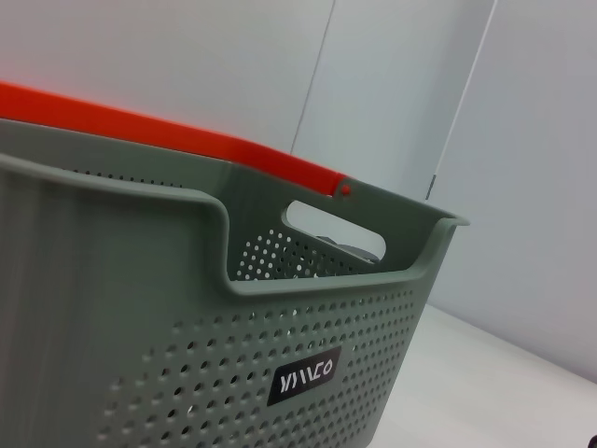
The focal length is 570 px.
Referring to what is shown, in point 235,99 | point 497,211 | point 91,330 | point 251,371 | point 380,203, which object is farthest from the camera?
point 497,211

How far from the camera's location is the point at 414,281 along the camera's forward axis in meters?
0.378

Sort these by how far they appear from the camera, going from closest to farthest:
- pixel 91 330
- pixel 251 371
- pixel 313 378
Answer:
pixel 91 330 < pixel 251 371 < pixel 313 378

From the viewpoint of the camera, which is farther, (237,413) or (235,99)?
(235,99)

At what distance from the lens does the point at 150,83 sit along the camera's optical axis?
0.471 m

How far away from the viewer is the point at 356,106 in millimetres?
699

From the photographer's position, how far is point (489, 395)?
2.077 ft

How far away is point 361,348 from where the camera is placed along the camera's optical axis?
345mm

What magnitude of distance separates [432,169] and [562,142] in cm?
18.9

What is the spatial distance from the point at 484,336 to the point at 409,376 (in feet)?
0.934

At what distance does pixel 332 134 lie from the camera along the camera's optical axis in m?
0.682

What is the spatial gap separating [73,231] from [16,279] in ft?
0.078

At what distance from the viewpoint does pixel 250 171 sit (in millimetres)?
548

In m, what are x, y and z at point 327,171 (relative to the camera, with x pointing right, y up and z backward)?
(0.032, 0.051, -0.515)

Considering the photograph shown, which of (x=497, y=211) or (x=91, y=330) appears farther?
(x=497, y=211)

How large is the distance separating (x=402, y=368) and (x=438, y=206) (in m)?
0.374

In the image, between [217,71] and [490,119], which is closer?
[217,71]

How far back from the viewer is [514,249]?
0.871 m

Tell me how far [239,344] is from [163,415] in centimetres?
4.2

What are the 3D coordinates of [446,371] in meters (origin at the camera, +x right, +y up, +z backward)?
(0.179, -0.167, -0.667)

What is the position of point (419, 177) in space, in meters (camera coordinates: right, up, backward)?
(0.199, 0.079, -0.896)

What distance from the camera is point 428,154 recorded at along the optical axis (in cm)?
89.4

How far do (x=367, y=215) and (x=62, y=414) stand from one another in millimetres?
332
